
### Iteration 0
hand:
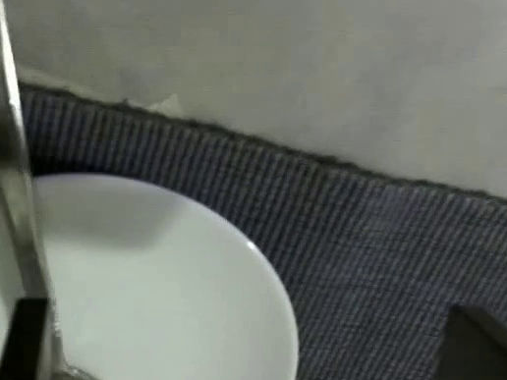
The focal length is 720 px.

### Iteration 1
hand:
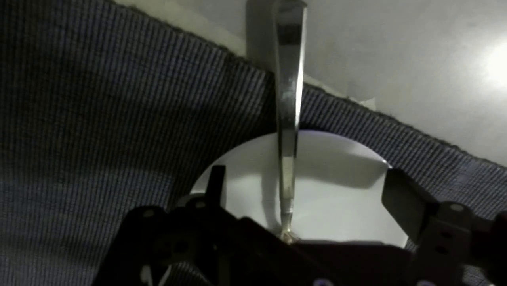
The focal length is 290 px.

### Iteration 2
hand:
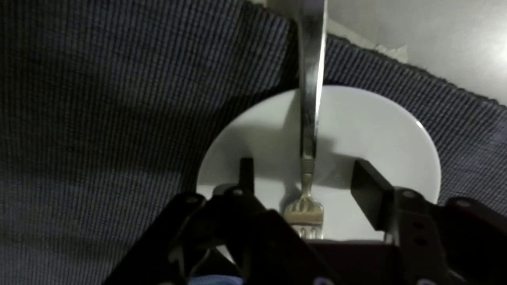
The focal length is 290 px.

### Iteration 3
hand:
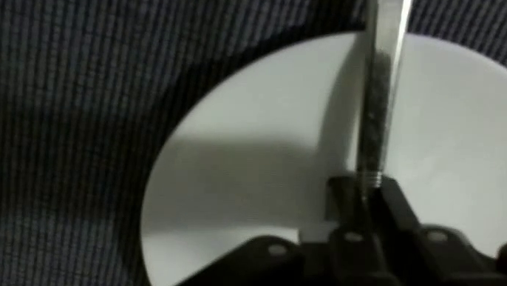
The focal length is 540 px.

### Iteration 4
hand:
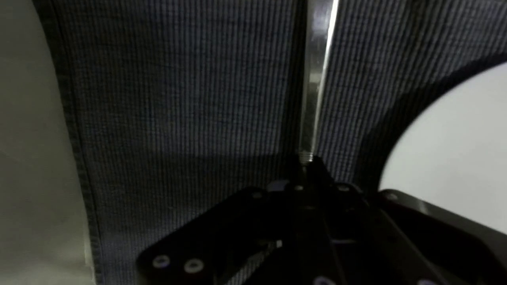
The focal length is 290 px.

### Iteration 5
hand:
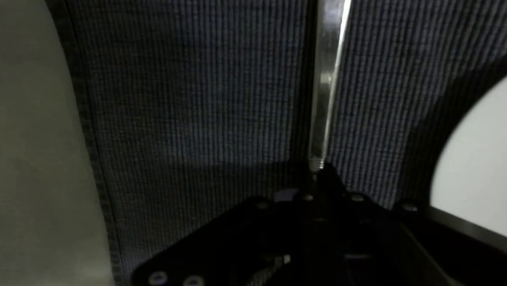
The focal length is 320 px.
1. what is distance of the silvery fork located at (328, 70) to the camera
147 mm
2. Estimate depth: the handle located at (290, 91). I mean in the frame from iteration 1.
138 mm
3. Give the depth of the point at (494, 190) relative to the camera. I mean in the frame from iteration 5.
147 mm
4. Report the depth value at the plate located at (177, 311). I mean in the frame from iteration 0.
228 mm
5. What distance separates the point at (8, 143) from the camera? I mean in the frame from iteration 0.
189 mm
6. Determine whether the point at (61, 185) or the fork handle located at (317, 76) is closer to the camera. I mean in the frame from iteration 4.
The fork handle located at (317, 76)
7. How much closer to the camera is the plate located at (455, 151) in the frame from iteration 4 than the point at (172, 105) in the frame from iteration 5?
28 mm
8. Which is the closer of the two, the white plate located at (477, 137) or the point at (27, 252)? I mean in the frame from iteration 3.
The white plate located at (477, 137)
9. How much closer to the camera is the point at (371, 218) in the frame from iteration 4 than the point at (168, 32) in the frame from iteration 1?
46 mm
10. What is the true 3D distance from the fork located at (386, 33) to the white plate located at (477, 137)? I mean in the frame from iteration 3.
45 mm
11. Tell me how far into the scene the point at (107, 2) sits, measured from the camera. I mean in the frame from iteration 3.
158 mm
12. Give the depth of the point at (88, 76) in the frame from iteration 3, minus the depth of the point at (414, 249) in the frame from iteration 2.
84 mm
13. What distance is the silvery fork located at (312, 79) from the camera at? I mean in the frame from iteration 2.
137 mm
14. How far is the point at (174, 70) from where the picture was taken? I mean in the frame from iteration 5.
169 mm
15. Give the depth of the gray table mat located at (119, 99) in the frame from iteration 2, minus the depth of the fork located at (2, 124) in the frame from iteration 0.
-29 mm
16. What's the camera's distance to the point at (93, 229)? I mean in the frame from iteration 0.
209 mm
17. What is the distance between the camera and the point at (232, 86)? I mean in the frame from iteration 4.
163 mm
